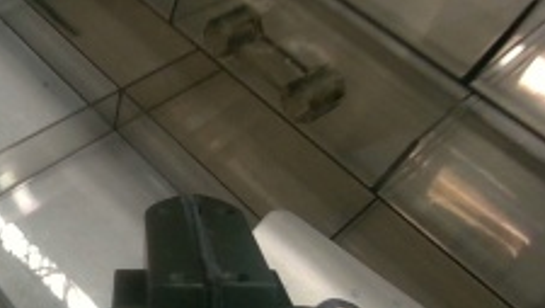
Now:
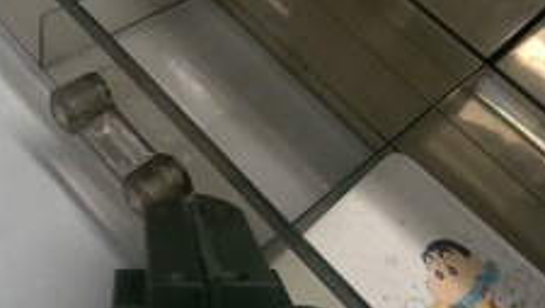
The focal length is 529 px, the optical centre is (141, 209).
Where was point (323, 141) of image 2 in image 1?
hidden
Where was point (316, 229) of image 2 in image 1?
out of view
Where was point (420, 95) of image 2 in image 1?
[324, 215]
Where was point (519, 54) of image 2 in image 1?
[395, 186]
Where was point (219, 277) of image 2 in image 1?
on the gripper
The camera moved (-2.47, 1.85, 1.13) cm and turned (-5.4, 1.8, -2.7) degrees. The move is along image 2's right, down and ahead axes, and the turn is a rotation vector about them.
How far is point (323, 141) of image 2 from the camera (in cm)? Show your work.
Same point in image 1: hidden, so can't triangulate
Estimated depth ≈ 14.5 cm
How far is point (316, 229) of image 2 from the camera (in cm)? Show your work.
Same point in image 1: out of view, so can't triangulate
Estimated depth ≈ 12.6 cm
